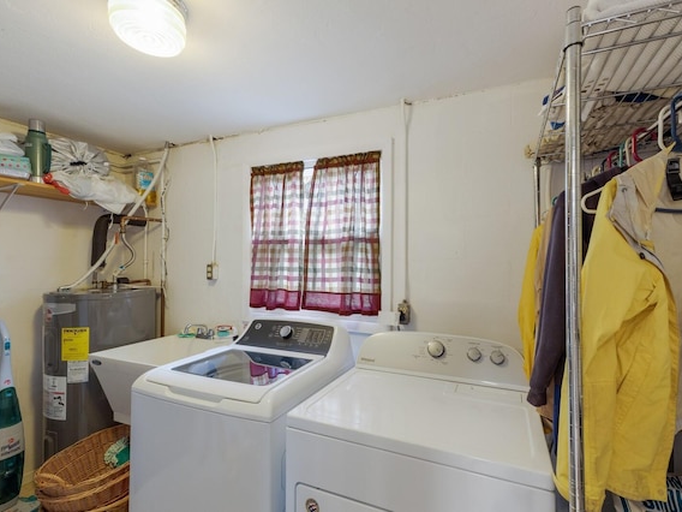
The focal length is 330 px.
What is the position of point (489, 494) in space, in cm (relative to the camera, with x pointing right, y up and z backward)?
(36, -57, -78)

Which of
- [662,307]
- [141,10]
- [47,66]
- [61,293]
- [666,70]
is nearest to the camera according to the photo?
[662,307]

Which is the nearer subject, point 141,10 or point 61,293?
point 141,10

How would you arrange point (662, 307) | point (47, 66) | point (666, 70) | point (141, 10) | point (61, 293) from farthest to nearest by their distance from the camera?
point (61, 293)
point (47, 66)
point (141, 10)
point (666, 70)
point (662, 307)

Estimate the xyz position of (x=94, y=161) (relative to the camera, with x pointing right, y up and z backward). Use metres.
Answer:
(-1.65, 0.63, -2.33)

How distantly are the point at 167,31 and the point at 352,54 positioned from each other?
2.23 feet

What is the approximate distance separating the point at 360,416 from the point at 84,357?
5.97ft

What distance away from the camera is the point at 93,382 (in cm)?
205

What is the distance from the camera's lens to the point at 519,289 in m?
1.56

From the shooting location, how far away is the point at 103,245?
2.49m

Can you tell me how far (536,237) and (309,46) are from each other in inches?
45.6

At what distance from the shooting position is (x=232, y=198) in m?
2.34

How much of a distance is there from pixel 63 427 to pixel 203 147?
193 centimetres

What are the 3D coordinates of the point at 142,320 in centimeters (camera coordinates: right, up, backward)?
(-132, -43, -230)

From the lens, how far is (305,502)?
0.98m

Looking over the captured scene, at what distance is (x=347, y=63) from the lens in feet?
4.76

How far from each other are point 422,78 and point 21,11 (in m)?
1.52

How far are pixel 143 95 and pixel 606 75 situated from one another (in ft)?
6.53

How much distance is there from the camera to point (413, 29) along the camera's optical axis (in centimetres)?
122

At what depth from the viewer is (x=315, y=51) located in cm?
137

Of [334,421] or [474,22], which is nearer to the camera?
[334,421]

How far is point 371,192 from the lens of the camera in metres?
1.88
